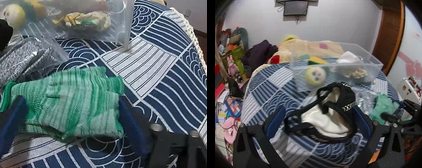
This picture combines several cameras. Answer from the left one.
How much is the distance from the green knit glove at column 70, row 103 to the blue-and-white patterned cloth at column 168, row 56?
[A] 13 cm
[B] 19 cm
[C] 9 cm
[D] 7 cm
[A] 13 cm
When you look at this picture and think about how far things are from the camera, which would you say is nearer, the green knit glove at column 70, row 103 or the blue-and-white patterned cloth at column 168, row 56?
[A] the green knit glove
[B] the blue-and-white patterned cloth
[A] the green knit glove
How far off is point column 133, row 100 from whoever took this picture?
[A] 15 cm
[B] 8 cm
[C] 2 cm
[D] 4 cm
[A] 15 cm
